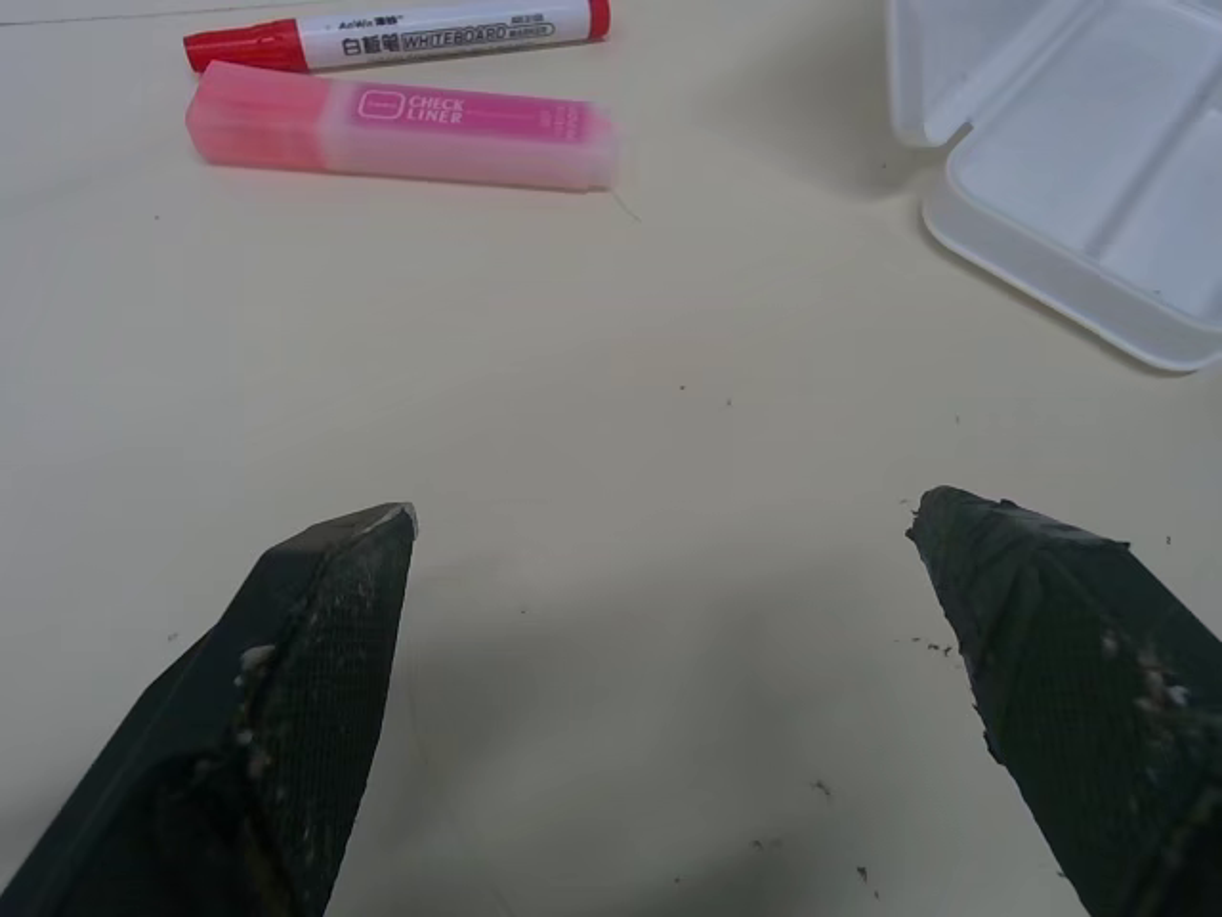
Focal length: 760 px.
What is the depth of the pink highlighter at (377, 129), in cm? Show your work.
Actual span: about 10.4 cm
Endpoints: (190, 109), (615, 156)
Apparent span = sqrt((615 - 190)^2 + (156 - 109)^2) = 428 px
Depth = focal length * actual span / apparent span = 760 * 10.4 / 428 = 18.5 cm
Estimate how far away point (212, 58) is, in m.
0.200
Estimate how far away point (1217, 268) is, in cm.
20.4
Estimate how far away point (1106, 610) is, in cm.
6.6
